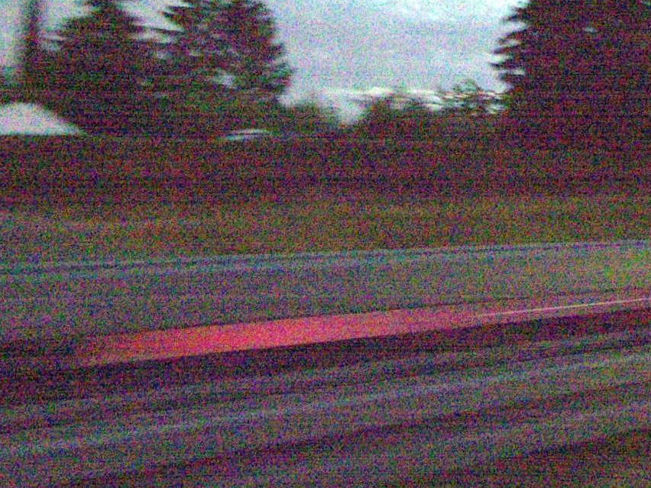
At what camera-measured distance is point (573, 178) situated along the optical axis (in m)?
29.1

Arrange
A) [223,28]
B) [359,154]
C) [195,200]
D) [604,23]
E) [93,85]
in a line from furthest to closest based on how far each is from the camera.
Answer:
[223,28], [93,85], [604,23], [359,154], [195,200]

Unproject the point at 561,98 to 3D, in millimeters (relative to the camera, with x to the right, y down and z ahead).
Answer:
(9707, -5756, 29946)

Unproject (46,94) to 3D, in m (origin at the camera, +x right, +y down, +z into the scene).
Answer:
(-10.91, -5.72, 30.19)

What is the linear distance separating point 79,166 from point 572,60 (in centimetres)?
1991

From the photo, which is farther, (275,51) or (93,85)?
(275,51)

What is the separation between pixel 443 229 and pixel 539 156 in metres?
10.7

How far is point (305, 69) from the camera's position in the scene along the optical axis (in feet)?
178

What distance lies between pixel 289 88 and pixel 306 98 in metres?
11.5

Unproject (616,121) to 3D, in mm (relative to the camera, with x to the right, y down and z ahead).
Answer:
(12068, -4852, 30015)

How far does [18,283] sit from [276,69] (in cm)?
5155

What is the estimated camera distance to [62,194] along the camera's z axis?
66.8ft

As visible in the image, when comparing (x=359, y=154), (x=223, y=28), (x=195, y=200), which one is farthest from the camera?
(x=223, y=28)

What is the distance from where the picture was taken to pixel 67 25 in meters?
32.9

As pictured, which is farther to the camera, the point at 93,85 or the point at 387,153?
the point at 93,85

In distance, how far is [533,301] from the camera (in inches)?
129

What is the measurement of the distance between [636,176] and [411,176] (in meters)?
11.3

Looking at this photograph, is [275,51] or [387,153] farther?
[275,51]

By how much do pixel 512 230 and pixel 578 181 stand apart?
10910 millimetres

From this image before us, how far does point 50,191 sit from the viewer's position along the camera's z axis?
20.3 meters

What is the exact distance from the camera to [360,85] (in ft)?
104

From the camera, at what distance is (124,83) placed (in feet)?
106

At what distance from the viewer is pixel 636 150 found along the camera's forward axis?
30.9 meters
